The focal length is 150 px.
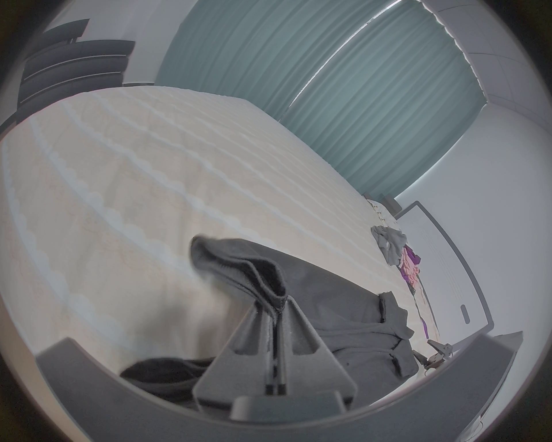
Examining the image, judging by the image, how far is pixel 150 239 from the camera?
0.112m

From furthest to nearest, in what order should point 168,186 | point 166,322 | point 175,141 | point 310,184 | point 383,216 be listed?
point 383,216
point 310,184
point 175,141
point 168,186
point 166,322

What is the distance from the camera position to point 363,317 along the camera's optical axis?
0.218m

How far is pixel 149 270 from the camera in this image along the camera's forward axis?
9.8 centimetres

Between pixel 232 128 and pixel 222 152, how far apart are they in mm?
179

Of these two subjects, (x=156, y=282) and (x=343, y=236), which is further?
(x=343, y=236)

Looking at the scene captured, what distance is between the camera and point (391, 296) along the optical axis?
31.2cm

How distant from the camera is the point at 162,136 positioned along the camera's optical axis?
0.632 feet

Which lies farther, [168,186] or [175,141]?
[175,141]

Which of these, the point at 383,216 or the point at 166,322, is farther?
the point at 383,216

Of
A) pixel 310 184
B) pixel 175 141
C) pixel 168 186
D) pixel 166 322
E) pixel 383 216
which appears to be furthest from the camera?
pixel 383 216

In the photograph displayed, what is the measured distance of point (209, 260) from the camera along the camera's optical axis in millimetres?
127

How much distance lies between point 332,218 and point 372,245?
27.9 cm

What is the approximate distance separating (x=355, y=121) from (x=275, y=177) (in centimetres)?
147.0

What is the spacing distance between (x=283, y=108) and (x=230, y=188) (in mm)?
1476

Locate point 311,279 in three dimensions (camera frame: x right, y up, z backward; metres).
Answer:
(0.052, -0.084, -0.207)

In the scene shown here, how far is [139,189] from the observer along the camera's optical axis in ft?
0.419

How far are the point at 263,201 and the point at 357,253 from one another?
1.010 ft

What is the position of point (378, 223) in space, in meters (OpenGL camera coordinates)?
(0.764, -0.016, -0.979)

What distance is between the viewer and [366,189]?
1669mm

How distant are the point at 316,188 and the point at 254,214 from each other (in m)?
0.335

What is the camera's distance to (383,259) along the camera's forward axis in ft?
1.768

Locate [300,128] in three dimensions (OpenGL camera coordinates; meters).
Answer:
(0.247, 0.944, -1.353)
